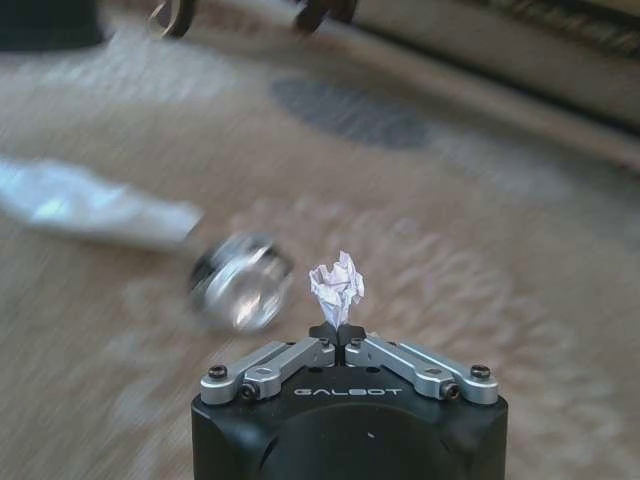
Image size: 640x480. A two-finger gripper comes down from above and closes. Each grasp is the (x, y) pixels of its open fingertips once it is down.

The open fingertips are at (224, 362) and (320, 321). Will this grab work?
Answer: No

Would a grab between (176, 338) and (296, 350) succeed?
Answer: No

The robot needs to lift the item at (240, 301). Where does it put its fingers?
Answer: [[188, 284], [291, 280]]

